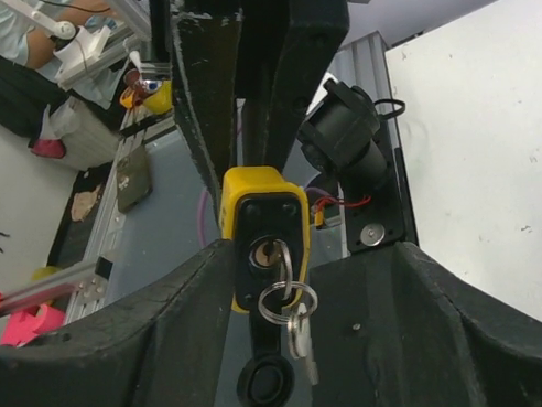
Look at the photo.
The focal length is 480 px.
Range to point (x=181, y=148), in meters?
0.893m.
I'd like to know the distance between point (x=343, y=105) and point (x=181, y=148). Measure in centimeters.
47.3cm.
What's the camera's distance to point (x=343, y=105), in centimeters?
48.2cm.
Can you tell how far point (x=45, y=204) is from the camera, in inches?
105.2in.
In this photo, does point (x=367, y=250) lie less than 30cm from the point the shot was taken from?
No.
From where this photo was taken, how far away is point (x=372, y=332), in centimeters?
48.0cm.
